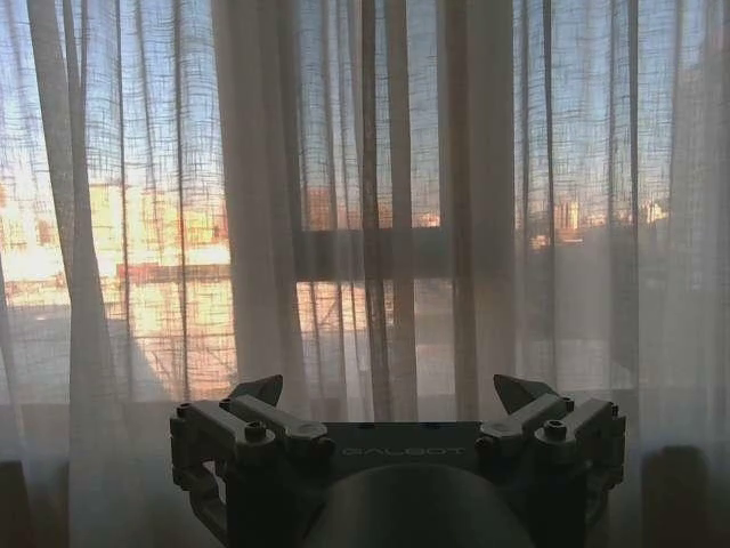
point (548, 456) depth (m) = 0.107
